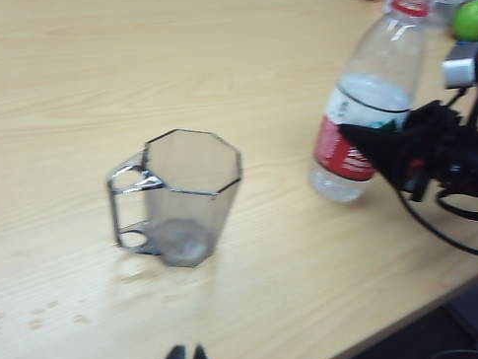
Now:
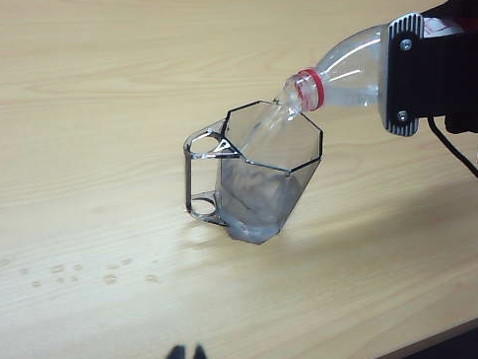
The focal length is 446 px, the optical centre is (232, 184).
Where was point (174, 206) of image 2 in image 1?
[101, 241]
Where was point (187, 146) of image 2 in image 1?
[108, 182]
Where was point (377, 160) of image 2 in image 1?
[298, 177]
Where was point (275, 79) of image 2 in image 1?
[196, 106]
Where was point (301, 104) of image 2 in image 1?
moved
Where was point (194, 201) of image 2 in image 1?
[123, 234]
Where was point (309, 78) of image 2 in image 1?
moved
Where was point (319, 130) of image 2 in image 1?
[236, 152]
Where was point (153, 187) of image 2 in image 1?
[77, 224]
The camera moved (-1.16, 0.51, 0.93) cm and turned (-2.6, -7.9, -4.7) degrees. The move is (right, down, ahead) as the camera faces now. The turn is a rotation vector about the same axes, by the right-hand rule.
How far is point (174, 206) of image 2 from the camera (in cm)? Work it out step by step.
Same point in image 1: (101, 241)
Lens distortion: small
Corrected for the turn = (101, 241) rotated by (2.6, 7.9, 4.7) degrees = (163, 211)
Disparity in x = 163 − 174 = -11 px
Pixels from centre = 163 − 232 = -69 px
Depth = (focal length × move right − pixels from centre × move ahead) ÷ disparity = (446 × (-1.16) − (-69) × 0.93) ÷ (-11) = (-517.36 − (-64.17)) ÷ (-11) = -453.19 ÷ (-11) = 41.2 cm
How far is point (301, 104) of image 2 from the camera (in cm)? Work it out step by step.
Same point in image 1: it moved, so can't triangulate
Estimated depth ≈ 35.9 cm
